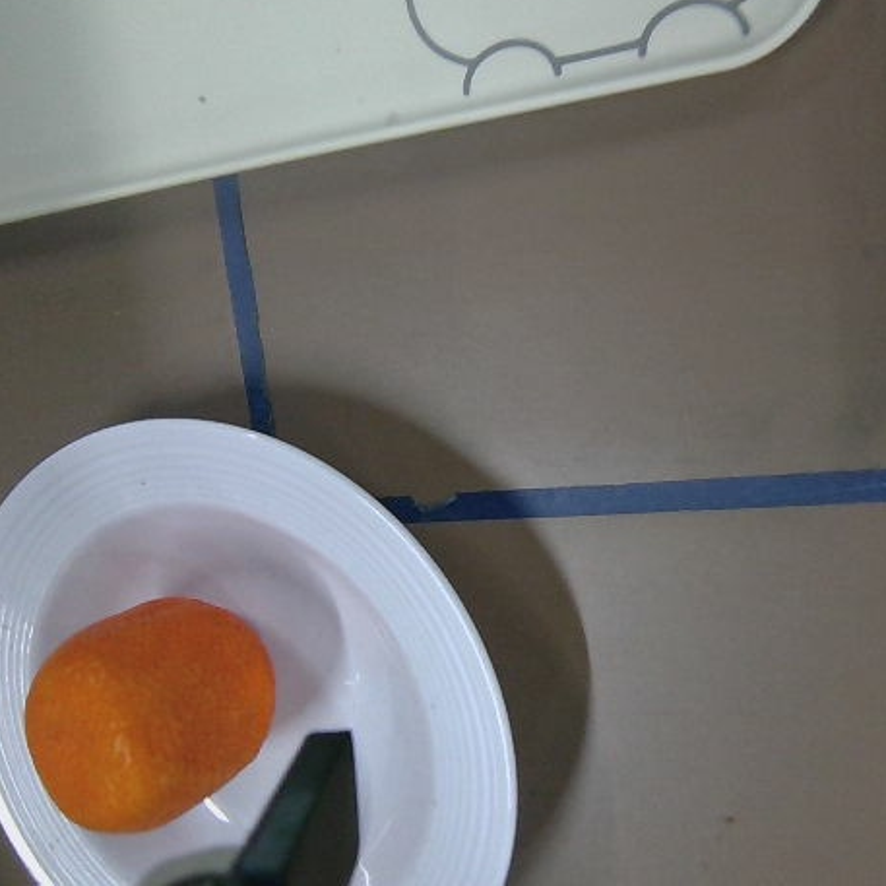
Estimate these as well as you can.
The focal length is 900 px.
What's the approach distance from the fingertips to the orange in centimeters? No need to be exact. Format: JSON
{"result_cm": 11}

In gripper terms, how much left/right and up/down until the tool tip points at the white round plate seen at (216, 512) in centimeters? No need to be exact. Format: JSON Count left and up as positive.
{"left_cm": 13, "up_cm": 1}

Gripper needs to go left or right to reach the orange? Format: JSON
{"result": "left"}

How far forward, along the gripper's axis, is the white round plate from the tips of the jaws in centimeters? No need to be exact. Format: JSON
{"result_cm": 15}

